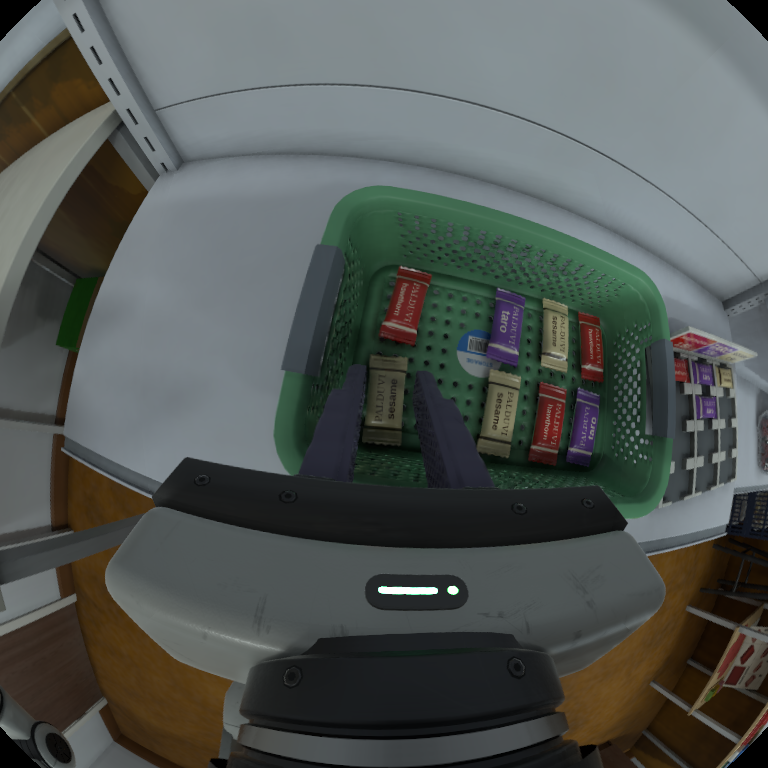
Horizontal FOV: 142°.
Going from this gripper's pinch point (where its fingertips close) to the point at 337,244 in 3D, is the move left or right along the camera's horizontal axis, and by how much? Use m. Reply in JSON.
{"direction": "left", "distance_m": 0.034}

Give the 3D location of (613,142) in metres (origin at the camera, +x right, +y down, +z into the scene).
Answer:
(0.217, -0.228, 0.171)

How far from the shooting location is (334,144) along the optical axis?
0.263 metres

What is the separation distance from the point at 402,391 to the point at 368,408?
0.027 metres

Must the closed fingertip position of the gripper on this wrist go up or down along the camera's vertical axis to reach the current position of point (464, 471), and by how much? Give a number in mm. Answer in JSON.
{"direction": "down", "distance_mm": 30}

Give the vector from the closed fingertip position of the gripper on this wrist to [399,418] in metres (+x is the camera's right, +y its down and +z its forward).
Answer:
(0.007, 0.024, 0.011)

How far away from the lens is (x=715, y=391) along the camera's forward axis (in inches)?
9.50

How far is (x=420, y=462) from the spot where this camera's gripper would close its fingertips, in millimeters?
60

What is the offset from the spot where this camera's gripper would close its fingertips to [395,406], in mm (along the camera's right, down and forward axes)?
(4, 16, 11)

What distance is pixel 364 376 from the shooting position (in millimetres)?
185

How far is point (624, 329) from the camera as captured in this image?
23.4 centimetres

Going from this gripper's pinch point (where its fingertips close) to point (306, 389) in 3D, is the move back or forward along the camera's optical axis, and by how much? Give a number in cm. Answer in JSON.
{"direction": "back", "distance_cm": 3.4}

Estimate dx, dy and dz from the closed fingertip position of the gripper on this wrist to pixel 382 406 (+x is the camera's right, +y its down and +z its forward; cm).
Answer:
(-0.5, 1.6, 1.1)

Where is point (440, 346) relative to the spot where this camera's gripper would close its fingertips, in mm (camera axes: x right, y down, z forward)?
(41, -30, 33)

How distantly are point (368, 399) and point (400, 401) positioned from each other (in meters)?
0.023

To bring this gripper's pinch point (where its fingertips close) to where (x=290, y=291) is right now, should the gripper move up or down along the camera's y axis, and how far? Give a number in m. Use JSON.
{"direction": "up", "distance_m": 0.079}

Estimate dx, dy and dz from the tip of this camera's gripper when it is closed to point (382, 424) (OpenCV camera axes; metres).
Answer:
(-0.005, 0.028, 0.009)

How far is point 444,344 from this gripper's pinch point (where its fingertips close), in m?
0.064

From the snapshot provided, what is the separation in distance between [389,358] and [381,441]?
6.2cm

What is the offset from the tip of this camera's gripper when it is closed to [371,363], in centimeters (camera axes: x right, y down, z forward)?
(-1.3, -1.5, 2.1)
